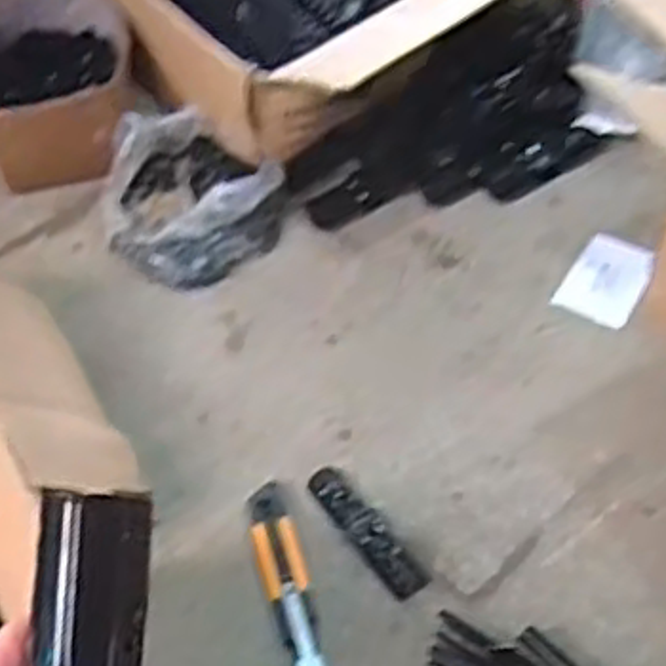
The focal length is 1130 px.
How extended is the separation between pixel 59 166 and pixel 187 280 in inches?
7.72

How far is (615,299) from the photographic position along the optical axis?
40.45 inches

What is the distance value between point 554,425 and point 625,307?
141mm

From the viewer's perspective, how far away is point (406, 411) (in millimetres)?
967

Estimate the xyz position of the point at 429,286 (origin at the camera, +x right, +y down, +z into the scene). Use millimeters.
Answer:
(90, -43, 1062)

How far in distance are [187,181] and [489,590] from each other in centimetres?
53.1

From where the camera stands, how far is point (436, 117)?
1.12 meters

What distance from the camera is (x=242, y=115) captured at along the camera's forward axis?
1.12 m

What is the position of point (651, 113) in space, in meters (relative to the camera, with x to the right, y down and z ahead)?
(0.196, -0.134, 0.703)

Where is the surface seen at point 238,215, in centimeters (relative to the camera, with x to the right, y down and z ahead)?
(-8.7, -10.7, 106.0)

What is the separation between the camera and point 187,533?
88.9cm

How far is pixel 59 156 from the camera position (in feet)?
3.71

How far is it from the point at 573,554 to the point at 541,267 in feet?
1.00

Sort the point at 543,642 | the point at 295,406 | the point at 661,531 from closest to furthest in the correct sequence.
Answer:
the point at 543,642 → the point at 661,531 → the point at 295,406

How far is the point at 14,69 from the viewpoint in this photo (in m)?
1.24

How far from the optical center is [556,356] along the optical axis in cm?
100.2

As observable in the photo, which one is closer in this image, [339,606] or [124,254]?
[339,606]

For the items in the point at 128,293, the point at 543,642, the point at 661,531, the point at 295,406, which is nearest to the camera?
the point at 543,642

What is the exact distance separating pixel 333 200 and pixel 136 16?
0.29 meters

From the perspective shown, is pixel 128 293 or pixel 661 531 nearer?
pixel 661 531

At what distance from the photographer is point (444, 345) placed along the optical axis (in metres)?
1.02

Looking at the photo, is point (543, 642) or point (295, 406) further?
point (295, 406)

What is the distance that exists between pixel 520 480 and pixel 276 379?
23.1cm
